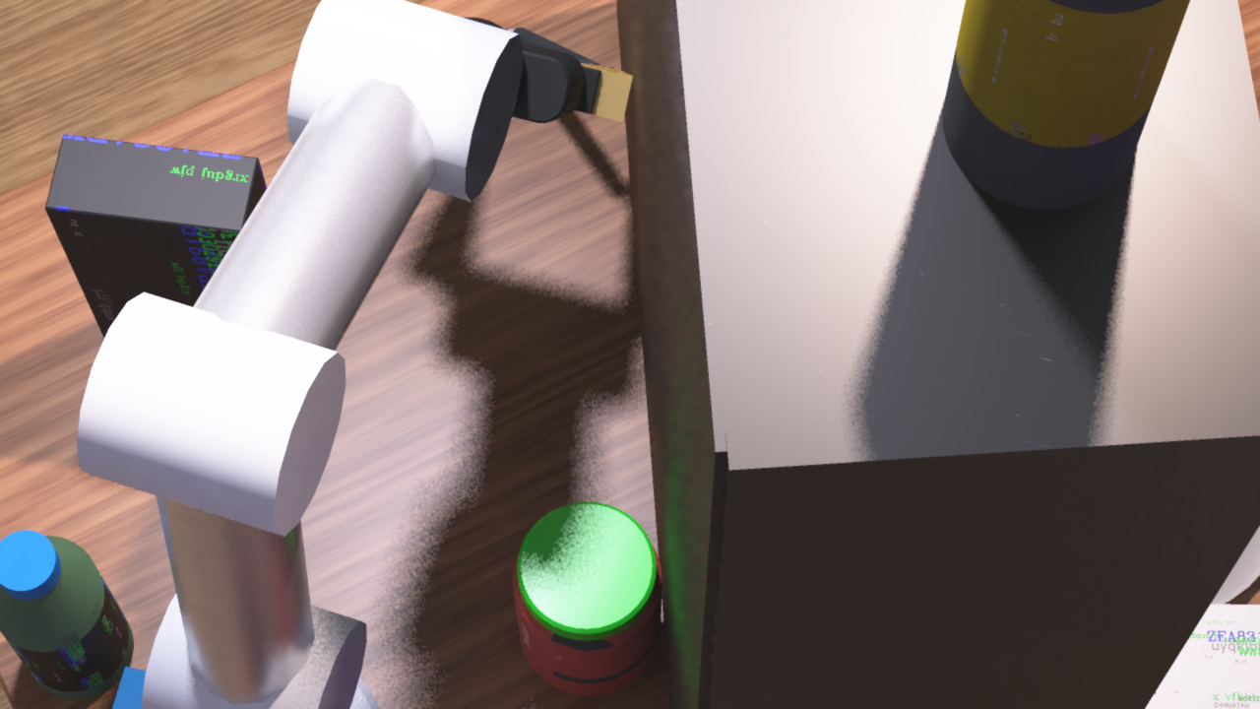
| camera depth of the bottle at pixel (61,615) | 1.28m |
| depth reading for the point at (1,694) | 2.28m |
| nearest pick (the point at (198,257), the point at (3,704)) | the point at (198,257) |
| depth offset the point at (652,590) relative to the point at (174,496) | 0.28m |
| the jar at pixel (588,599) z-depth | 1.29m |
